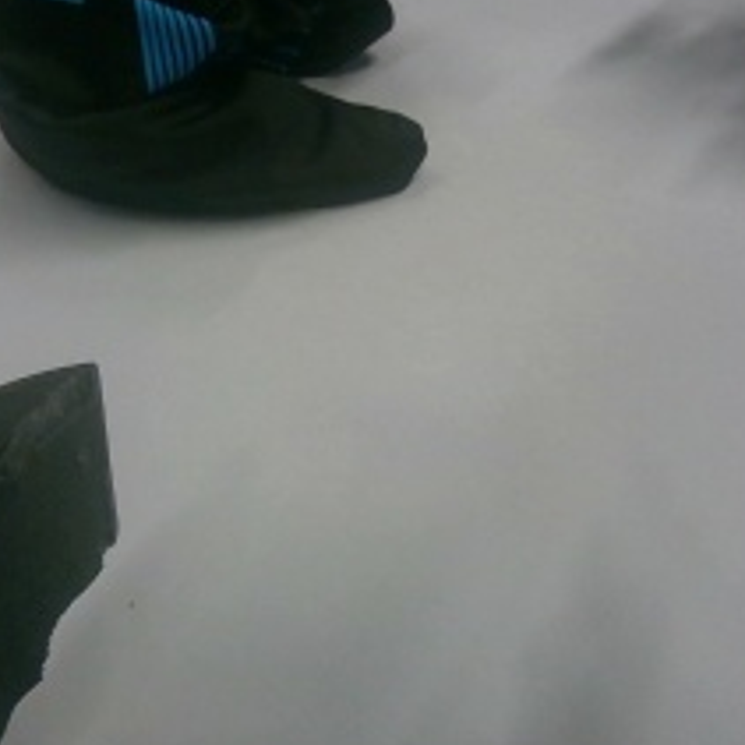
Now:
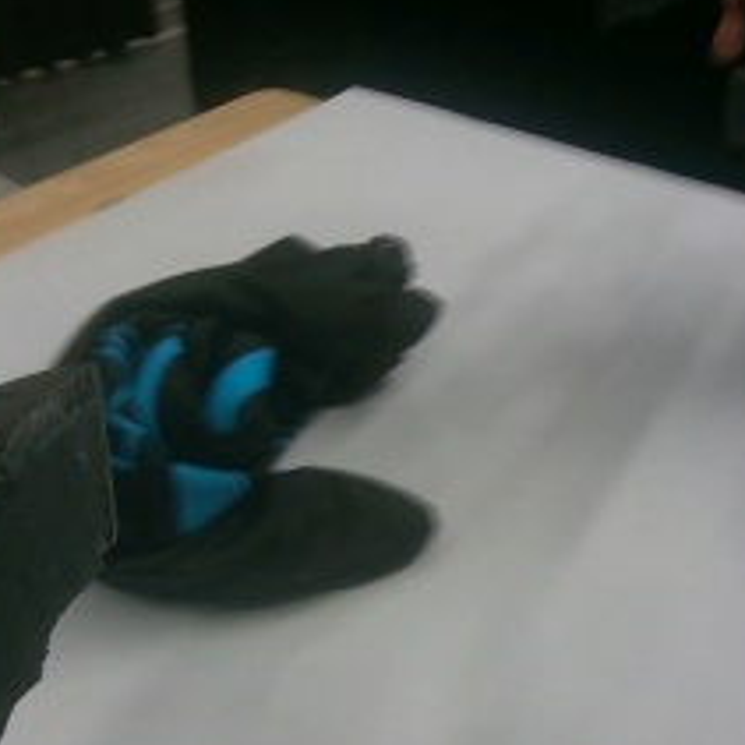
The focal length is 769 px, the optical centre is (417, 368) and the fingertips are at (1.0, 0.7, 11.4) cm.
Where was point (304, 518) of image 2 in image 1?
[282, 109]
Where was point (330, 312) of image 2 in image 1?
out of view
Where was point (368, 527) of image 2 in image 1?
[352, 137]
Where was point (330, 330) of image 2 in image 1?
out of view
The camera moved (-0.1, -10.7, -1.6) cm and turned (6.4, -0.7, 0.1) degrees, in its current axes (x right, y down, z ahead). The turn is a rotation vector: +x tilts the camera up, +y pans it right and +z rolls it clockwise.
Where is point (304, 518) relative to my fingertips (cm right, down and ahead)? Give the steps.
Match in image 1: (282, 109)
Lens distortion: small
Corrected for the turn = (282, 109) rotated by (-6.4, 0.7, -0.1) degrees = (295, 202)
Shift in y = 202 - 518 = -316 px
Pixels from centre = 202 - 368 = -166 px
Depth = (focal length × move down - pixels from centre × move ahead) / shift = (769 × (-10.7) - (-166) × (-1.6)) / (-316) = (-8228.3 - 265.6) / (-316) = -8493.9 / (-316) = 26.9 cm
Right of the camera = (x - centre x) × depth / focal length = (304 - 417) × 26.9 / 769 = -4.0 cm
Down from the camera = (y - centre y) × depth / focal length = (518 - 368) × 26.9 / 769 = 5.2 cm
From the fingertips = (right, down, depth) - fingertips = (-4.0, 5.2, 26.9) - (1.0, 0.7, 11.4) = (-5.0, 4.5, 15.5) cm
Between the fingers? no
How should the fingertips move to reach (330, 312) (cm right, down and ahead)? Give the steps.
Match in image 1: out of view, so can't triangulate
Depth by eye ≈ 29.9 cm
Right of the camera = (x - centre x) × depth / focal length = (330 - 417) × 29.9 / 769 = -3.4 cm
Down from the camera = (y - centre y) × depth / focal length = (312 - 368) × 29.9 / 769 = -2.2 cm
From the fingertips = (right, down, depth) - fingertips = (-3.4, -2.2, 29.9) - (1.0, 0.7, 11.4) = (-4.4, -2.9, 18.5) cm
Between the fingers? no
